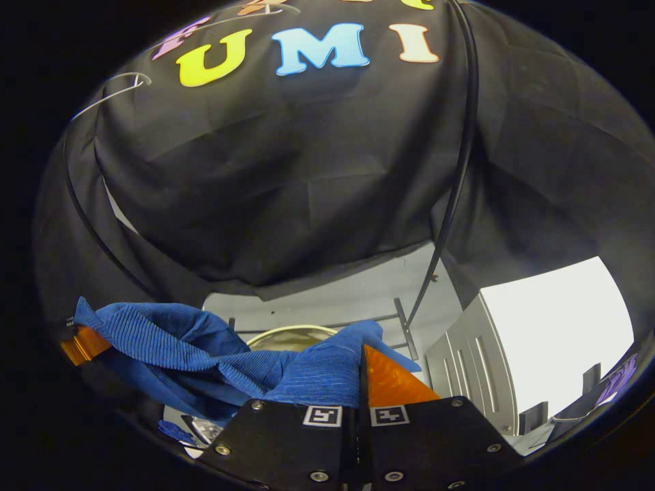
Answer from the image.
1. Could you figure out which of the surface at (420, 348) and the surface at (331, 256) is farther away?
The surface at (331, 256)
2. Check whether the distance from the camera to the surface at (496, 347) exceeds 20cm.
Yes
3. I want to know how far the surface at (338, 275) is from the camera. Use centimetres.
109.3cm
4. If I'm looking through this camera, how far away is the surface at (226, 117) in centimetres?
58.3cm
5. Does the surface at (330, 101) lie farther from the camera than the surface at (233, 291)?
No
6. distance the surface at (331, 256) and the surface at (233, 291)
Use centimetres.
58.3cm
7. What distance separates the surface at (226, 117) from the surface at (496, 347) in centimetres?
101.8cm
